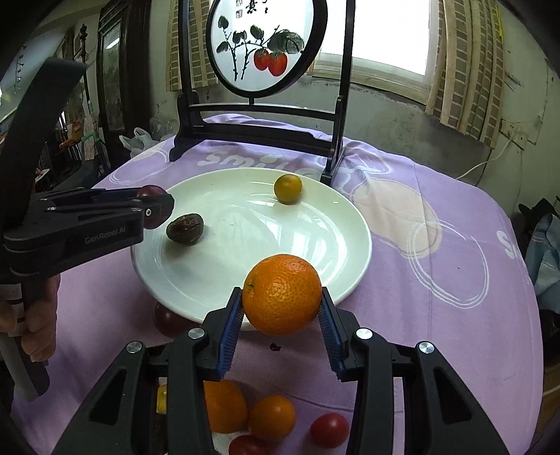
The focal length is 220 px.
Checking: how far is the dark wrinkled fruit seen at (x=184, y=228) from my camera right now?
about 20.8 centimetres
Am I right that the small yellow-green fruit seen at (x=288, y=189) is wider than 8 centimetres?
nope
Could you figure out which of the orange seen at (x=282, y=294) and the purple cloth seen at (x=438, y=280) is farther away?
the purple cloth
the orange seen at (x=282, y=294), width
about 4.0 centimetres
